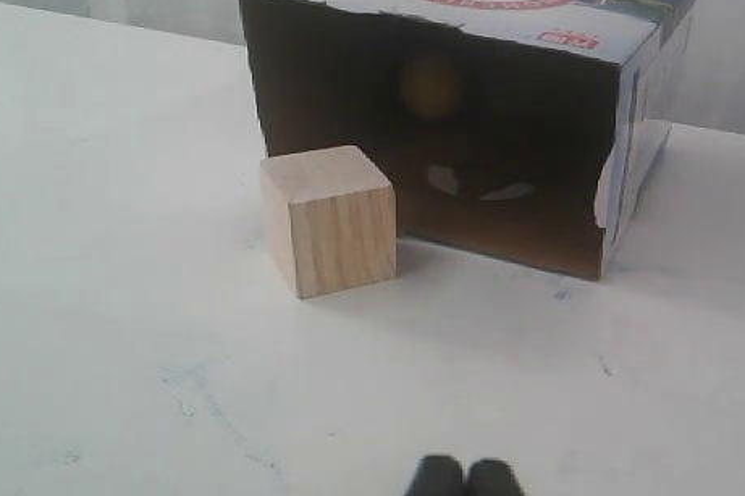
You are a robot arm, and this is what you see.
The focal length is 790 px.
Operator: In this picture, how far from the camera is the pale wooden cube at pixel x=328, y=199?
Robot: 423 mm
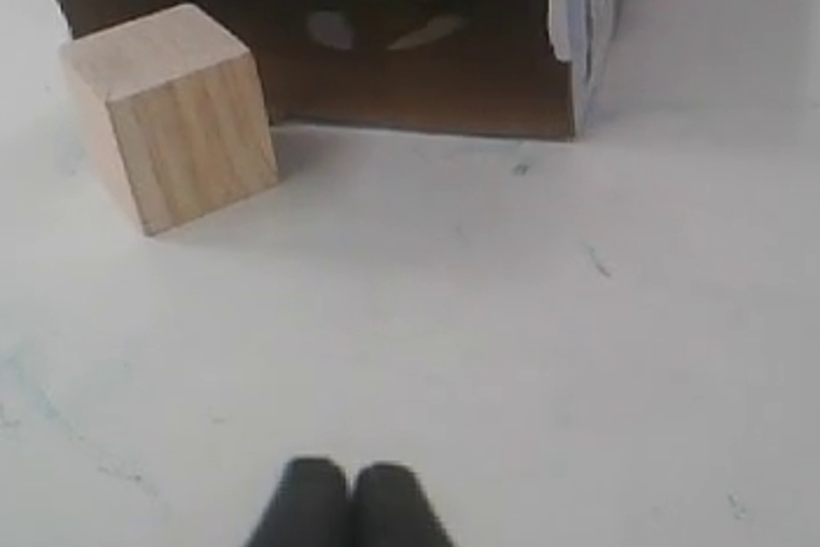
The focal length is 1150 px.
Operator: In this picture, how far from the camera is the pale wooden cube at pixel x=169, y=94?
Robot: 426 mm
